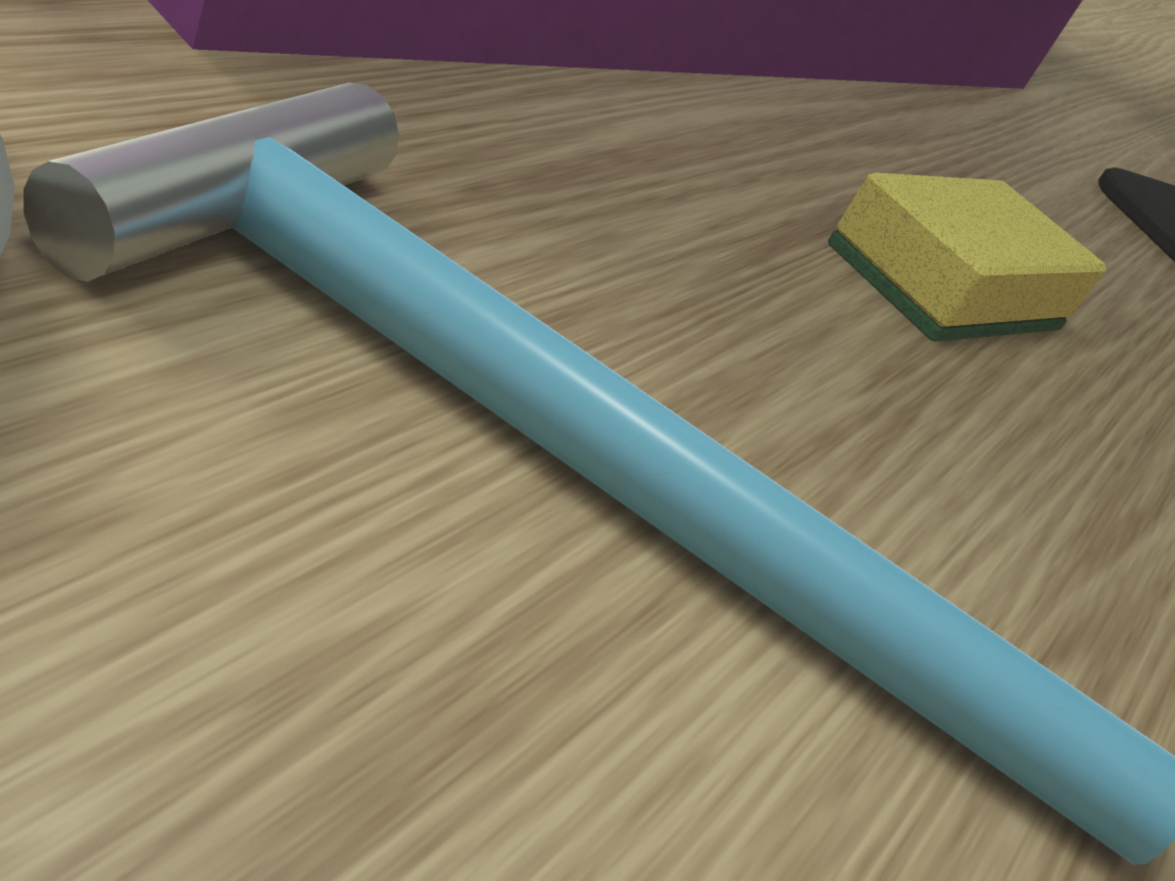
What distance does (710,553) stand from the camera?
0.288m

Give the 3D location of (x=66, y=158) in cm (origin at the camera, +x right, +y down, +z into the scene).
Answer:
(-11.4, -6.2, 27.4)

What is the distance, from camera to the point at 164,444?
0.256m

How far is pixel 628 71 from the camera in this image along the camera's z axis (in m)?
0.535

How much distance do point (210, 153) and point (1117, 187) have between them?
554 mm

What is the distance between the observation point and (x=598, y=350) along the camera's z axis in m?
0.353

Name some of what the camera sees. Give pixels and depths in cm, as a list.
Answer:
- sponge (963, 255): 43.9 cm

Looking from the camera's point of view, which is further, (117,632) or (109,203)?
(109,203)

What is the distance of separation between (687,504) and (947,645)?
64 mm

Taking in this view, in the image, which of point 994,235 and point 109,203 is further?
point 994,235

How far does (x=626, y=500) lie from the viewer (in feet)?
0.966

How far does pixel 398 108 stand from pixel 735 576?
21.5 centimetres

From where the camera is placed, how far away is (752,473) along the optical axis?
0.951ft

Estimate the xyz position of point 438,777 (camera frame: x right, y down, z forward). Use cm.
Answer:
(-2.6, 6.0, 22.2)

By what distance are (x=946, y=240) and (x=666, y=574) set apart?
213 mm

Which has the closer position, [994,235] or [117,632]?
[117,632]

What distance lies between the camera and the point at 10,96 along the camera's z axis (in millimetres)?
329

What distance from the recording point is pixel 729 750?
0.841 ft
